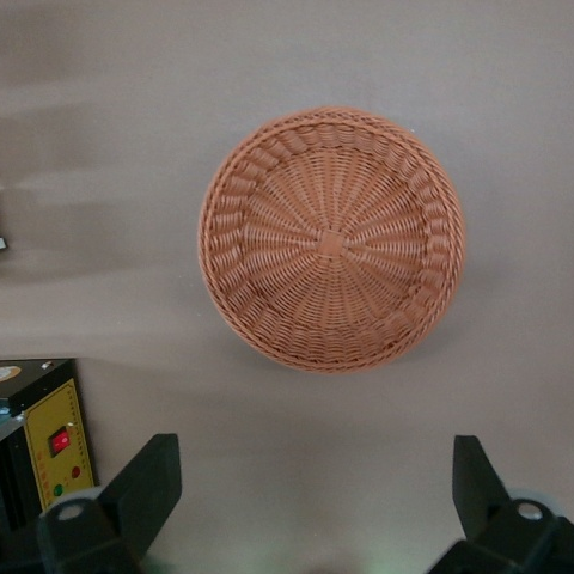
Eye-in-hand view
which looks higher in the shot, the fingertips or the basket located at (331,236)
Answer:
the basket located at (331,236)
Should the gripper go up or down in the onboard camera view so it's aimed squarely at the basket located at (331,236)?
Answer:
up
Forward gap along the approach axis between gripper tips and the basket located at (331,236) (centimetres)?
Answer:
39.8
